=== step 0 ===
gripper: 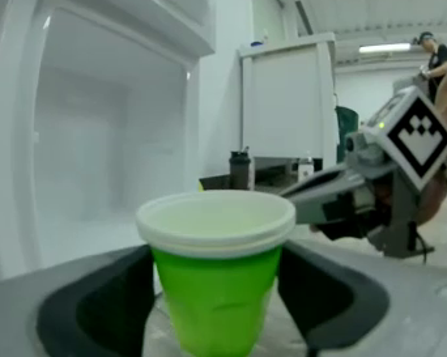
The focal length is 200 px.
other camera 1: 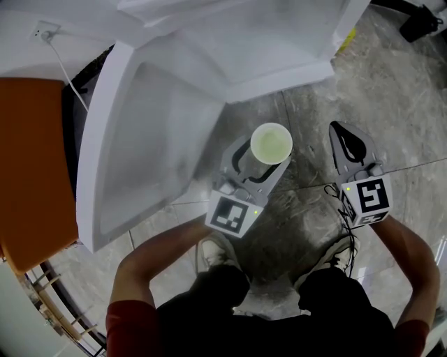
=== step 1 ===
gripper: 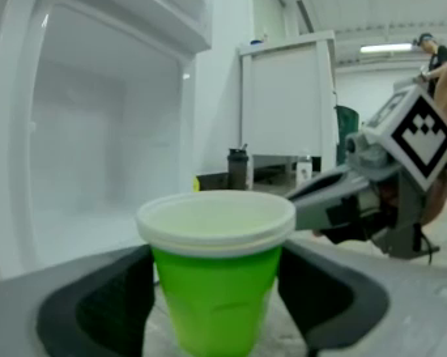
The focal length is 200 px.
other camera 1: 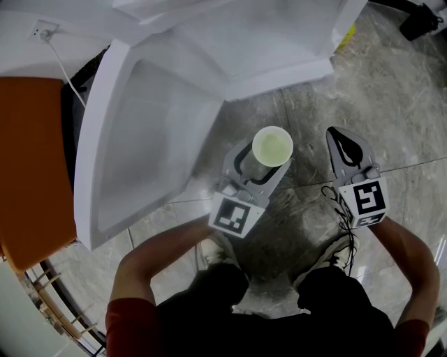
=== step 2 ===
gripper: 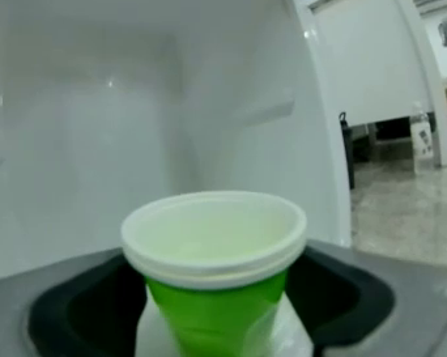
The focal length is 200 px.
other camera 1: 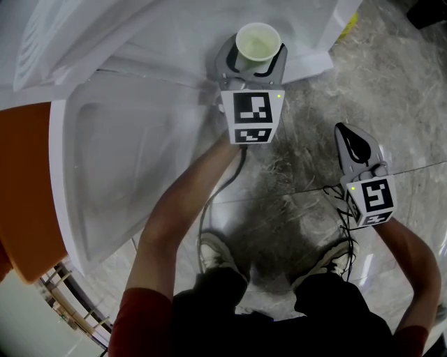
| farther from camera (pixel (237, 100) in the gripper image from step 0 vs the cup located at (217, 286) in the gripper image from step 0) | pixel (237, 100) in the gripper image from step 0 |
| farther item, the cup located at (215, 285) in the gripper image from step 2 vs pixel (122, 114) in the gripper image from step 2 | pixel (122, 114) in the gripper image from step 2 |
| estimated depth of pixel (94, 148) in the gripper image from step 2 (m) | 0.17 |
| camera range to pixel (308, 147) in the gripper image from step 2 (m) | 0.16 |
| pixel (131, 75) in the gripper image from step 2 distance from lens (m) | 0.19 |
